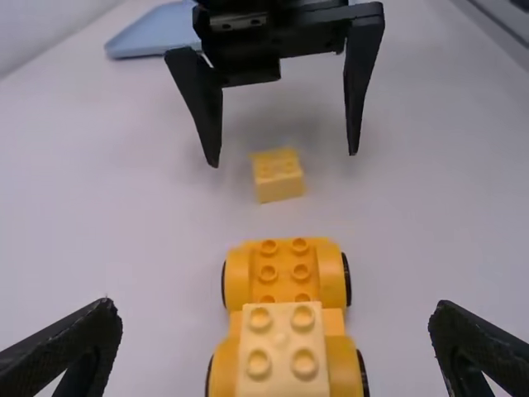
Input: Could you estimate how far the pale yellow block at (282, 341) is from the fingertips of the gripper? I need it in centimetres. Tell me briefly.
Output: Close to 2.8 cm.
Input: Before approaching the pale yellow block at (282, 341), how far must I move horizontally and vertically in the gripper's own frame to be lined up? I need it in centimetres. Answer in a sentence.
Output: The gripper should go 0.3 cm to the right and 2.5 cm down.
